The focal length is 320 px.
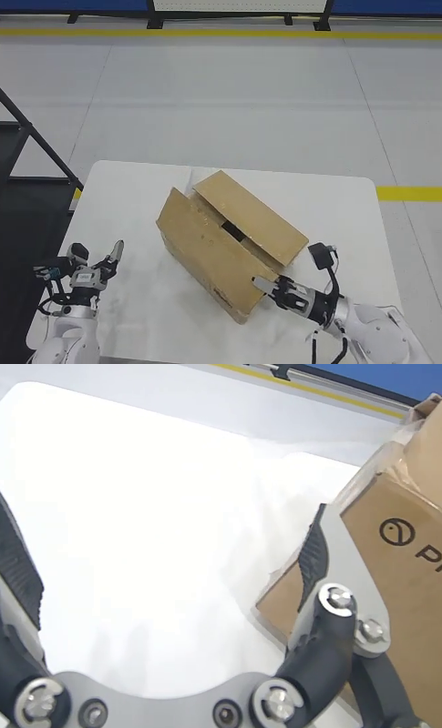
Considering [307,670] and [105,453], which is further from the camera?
[105,453]

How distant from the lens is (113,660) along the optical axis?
25.5 centimetres

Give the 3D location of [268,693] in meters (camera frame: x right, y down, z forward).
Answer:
(0.009, 0.029, 0.072)

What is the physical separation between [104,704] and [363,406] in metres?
2.99

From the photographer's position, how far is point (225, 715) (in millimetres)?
72

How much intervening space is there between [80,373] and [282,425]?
1.22 metres

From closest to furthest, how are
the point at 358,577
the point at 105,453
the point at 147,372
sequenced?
the point at 358,577, the point at 105,453, the point at 147,372

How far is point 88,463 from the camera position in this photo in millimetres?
353

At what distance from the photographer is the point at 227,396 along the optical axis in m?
1.91

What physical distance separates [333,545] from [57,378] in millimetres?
1763

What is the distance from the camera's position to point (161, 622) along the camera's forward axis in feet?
0.94

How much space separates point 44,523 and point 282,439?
1.74 metres

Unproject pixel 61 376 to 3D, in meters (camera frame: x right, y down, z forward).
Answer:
(-0.811, -0.865, 1.413)

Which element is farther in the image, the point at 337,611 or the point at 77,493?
the point at 77,493

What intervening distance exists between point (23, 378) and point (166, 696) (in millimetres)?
1655

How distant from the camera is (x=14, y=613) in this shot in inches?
3.27

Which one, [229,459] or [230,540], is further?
[229,459]

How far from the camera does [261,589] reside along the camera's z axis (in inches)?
13.81

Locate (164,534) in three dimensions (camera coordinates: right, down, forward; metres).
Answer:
(-0.060, -0.011, 0.341)

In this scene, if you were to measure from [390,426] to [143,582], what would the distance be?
277.0 cm

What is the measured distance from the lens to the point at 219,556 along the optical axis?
35.4cm

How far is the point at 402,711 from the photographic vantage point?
8.5 centimetres

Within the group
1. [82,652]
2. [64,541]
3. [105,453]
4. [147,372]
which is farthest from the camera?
[147,372]
